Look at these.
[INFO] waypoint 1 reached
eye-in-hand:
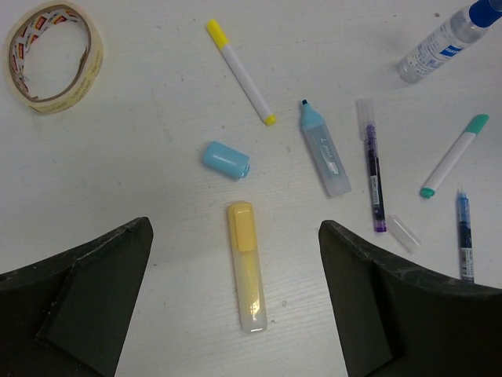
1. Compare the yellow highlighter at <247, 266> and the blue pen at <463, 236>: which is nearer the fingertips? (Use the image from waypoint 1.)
The yellow highlighter.
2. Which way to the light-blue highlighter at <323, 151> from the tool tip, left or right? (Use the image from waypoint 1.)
Right.
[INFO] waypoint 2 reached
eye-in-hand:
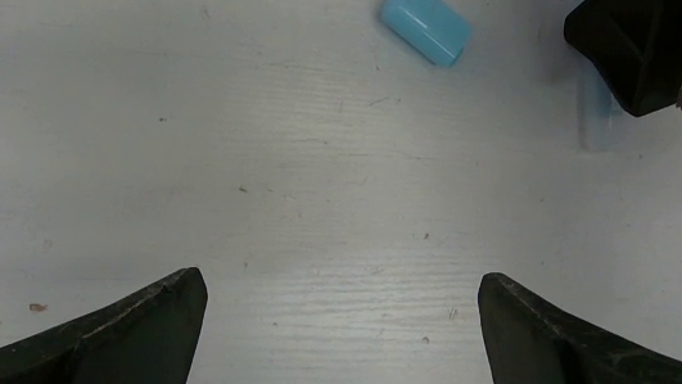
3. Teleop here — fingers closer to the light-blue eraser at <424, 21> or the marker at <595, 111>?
The light-blue eraser.
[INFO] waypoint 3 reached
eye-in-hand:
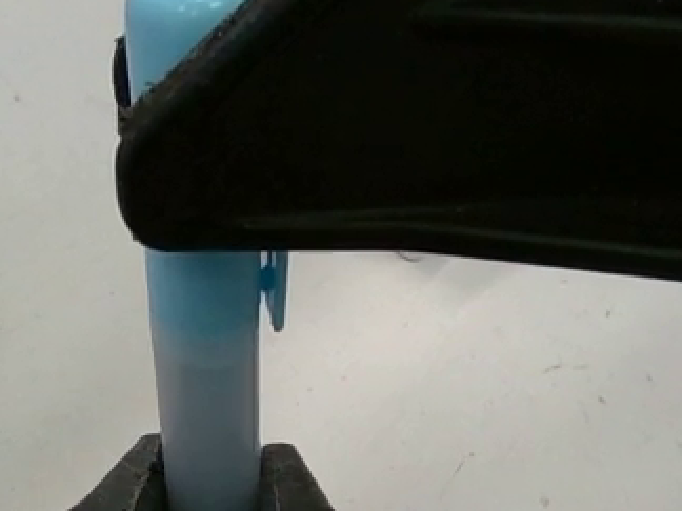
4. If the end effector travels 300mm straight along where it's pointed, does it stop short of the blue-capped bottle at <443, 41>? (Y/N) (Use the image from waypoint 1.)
N.
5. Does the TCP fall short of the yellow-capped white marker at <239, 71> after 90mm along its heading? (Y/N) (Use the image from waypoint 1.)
Y.
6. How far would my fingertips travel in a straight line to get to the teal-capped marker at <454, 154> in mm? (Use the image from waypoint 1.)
Approximately 309mm.
